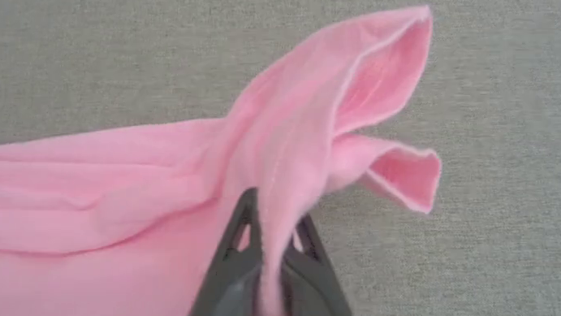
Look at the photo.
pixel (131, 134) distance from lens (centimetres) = 18.0
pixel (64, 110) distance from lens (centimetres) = 20.0
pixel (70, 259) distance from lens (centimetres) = 15.8
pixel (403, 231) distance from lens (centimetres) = 17.9
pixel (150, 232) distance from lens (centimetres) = 16.3
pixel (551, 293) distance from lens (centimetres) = 17.3
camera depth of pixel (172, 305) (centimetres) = 15.0
